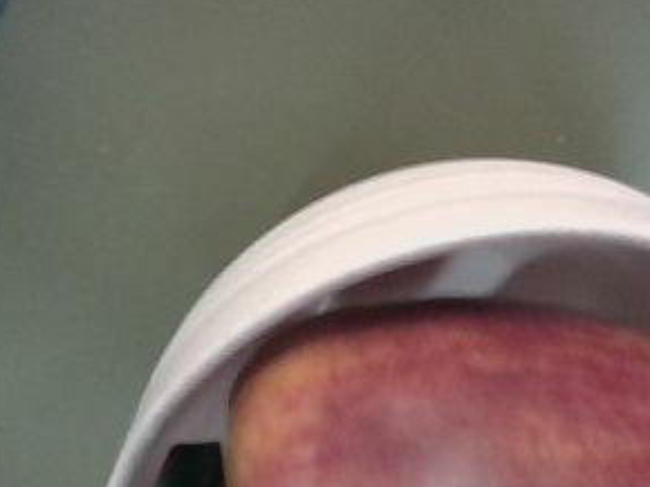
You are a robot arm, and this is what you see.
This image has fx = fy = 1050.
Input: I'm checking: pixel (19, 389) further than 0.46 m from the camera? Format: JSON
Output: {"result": false}
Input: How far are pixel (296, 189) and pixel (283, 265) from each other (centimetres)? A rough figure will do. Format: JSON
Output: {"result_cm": 3}
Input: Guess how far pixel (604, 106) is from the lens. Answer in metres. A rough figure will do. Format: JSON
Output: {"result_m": 0.18}
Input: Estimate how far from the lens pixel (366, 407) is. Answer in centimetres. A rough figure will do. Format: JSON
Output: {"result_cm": 14}
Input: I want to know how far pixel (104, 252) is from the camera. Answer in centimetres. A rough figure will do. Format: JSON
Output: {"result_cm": 19}
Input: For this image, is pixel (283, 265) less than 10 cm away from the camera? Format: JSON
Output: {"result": false}
